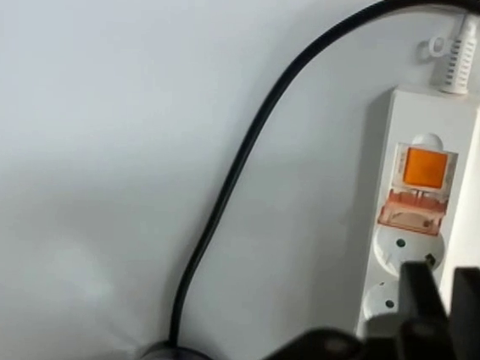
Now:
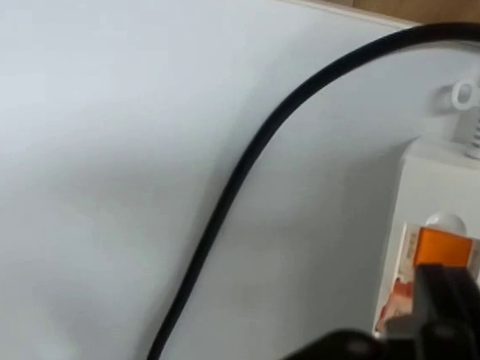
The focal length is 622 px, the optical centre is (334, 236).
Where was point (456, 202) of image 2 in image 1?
[435, 126]
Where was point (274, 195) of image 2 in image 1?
[288, 137]
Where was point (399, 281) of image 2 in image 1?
[392, 192]
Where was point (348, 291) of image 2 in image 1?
[349, 214]
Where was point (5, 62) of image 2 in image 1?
[58, 36]
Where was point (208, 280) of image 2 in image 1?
[231, 213]
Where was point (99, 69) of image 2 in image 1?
[141, 39]
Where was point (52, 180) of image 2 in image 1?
[96, 135]
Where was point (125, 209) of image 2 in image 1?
[161, 157]
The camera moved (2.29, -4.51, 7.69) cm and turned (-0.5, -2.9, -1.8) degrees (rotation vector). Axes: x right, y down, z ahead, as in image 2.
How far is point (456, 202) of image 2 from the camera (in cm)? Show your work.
Match in image 1: (435, 126)
Lens distortion: small
With the camera's turn undone = (435, 126) rotated by (0.5, 2.9, 1.8) degrees = (471, 123)
Parallax in y = 123 - 202 = -79 px
Pixels from centre = 123 - 236 = -113 px
Depth = (focal length × move down - pixels from centre × move ahead) / parallax = (622 × (-4.51) - (-113) × 7.69) / (-79) = (-2805.22 - (-868.97)) / (-79) = -1936.25 / (-79) = 24.5 cm
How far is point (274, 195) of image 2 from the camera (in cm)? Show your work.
Match in image 1: (288, 137)
Lens distortion: small
With the camera's turn undone = (288, 137) rotated by (0.5, 2.9, 1.8) degrees = (323, 131)
Parallax in y = 131 - 195 = -64 px
Pixels from centre = 131 - 236 = -105 px
Depth = (focal length × move down - pixels from centre × move ahead) / parallax = (622 × (-4.51) - (-105) × 7.69) / (-64) = (-2805.22 - (-807.45)) / (-64) = -1997.77 / (-64) = 31.2 cm
